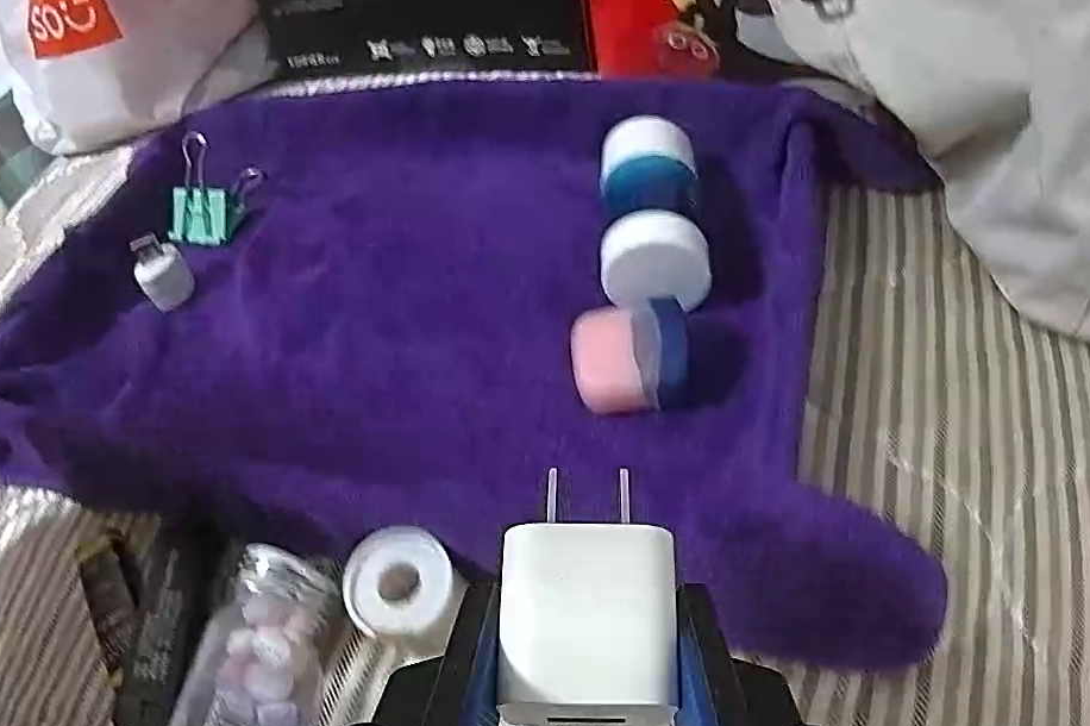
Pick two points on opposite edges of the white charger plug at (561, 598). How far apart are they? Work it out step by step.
Real size ~ 2.6 cm
Edge pixels: (500, 598), (675, 598)
Size in pixels = 675 - 500 = 175 px
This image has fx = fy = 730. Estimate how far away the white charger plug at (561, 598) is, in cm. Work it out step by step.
Distance from the camera = focal length * real size / size in pixels = 730 * 2.6 / 175 = 10.8 cm
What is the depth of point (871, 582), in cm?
16.5
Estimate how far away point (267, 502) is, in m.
0.193
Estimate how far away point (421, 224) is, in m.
0.296
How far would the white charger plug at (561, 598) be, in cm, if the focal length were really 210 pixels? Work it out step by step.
Distance from the camera = focal length * real size / size in pixels = 210 * 2.6 / 175 = 3.1 cm
